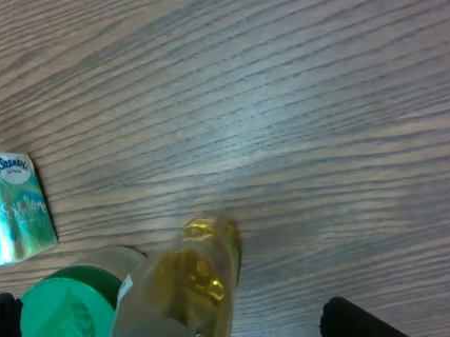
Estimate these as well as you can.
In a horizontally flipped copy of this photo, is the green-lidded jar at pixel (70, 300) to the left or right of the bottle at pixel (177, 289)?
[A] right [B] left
A
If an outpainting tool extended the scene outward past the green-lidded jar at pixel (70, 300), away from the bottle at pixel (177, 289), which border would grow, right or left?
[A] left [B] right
A
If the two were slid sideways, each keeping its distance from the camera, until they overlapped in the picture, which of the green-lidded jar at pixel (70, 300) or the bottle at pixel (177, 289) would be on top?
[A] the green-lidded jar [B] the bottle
B
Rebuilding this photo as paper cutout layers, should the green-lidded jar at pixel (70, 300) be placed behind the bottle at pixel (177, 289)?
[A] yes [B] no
A
